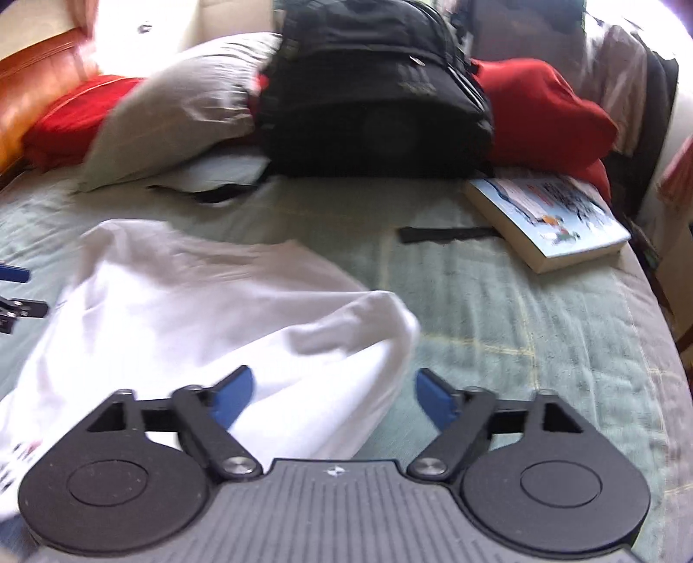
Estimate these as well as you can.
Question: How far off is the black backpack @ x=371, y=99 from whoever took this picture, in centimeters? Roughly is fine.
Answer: ~32 centimeters

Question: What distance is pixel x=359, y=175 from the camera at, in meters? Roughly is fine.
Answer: ~0.45 meters

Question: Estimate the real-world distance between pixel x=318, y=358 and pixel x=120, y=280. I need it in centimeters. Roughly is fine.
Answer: ~26 centimeters

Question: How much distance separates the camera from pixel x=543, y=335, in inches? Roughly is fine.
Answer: ~11 inches

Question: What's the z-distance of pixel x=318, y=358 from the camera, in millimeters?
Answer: ~252 millimeters

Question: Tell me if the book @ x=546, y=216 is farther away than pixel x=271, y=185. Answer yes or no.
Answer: no

